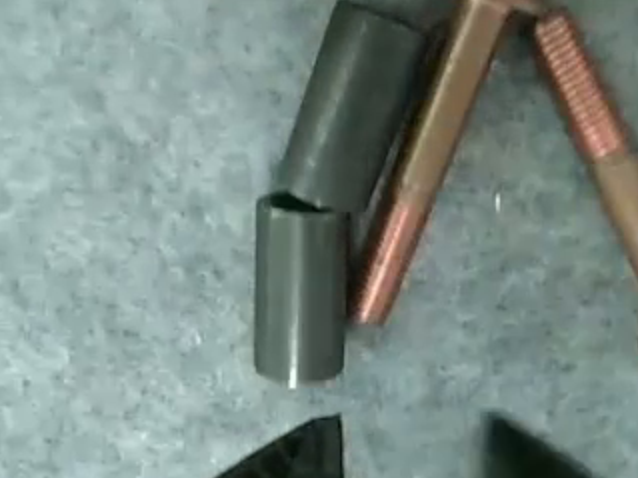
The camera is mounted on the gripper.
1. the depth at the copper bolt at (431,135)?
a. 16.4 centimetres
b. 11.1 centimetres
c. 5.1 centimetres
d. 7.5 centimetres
a
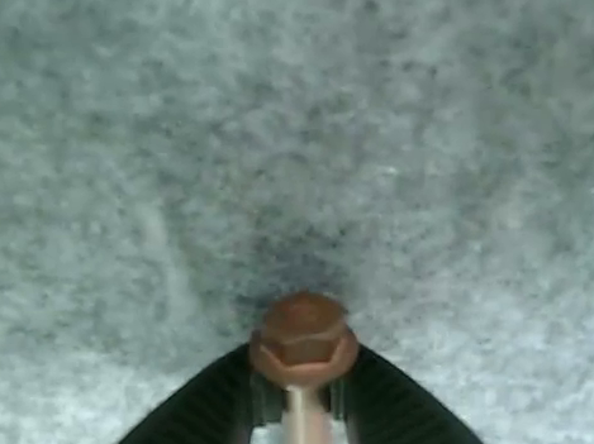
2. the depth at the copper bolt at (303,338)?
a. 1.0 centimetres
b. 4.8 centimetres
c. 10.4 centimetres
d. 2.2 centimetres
c
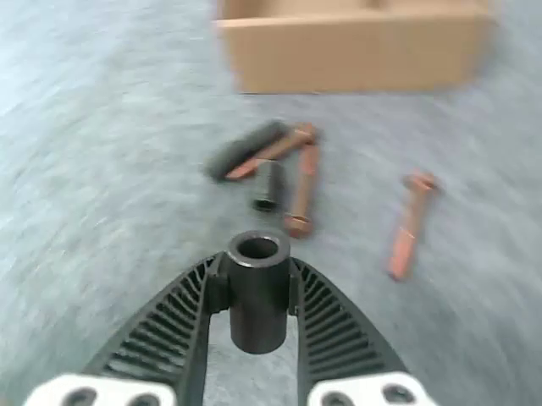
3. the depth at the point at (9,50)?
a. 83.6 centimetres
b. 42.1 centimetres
b
